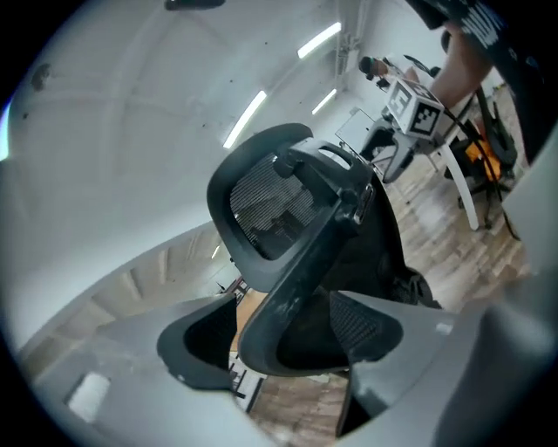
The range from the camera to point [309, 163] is 17.5 cm.
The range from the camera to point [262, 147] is 20.6 cm.
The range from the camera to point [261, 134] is 19.9 cm.
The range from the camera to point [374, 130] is 22.9 cm.
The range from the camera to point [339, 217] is 15.2 cm.
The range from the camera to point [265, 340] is 11.1 cm.
